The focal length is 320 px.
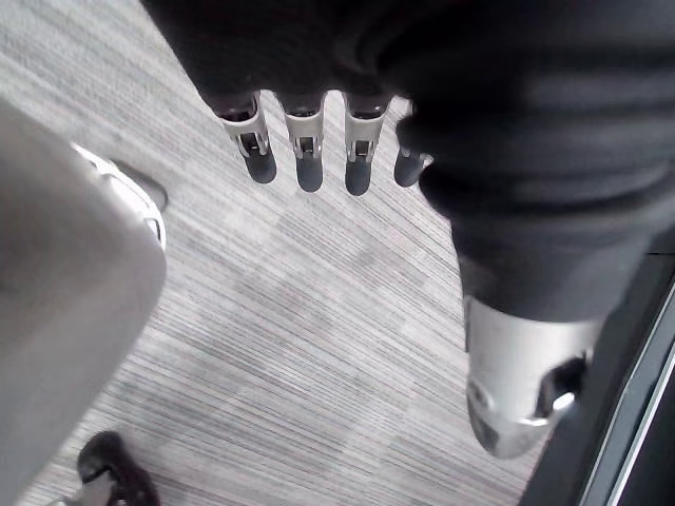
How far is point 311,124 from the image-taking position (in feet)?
0.433

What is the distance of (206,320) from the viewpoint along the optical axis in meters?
0.539

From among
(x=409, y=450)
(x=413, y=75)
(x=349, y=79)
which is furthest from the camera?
(x=409, y=450)

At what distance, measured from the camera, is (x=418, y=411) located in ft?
2.331

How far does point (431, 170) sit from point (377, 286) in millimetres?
581

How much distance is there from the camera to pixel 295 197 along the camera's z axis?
1.906 feet

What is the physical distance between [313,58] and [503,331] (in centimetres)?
8.6

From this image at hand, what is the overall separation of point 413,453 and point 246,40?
0.816 metres

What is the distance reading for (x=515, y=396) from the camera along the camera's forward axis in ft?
0.342

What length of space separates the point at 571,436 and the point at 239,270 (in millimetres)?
914

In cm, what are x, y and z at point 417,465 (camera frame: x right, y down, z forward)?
(15.8, 45.5, 71.8)

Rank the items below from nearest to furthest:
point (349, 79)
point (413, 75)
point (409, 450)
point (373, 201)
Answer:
point (413, 75), point (349, 79), point (373, 201), point (409, 450)

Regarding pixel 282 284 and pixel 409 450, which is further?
pixel 409 450

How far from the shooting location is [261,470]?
1.944 feet

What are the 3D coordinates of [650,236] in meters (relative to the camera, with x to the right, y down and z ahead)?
(0.061, -0.005, 0.064)

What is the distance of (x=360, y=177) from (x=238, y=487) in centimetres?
63.9

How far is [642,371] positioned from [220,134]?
108.1 centimetres

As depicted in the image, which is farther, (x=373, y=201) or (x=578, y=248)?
(x=373, y=201)

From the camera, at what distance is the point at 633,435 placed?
0.774 m

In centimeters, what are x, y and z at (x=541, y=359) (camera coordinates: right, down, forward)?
(5.3, 2.7, 8.8)

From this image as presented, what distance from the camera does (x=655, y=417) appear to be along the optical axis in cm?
77.3

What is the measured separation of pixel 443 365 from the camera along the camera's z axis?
72.7 centimetres

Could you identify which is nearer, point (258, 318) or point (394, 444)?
point (258, 318)
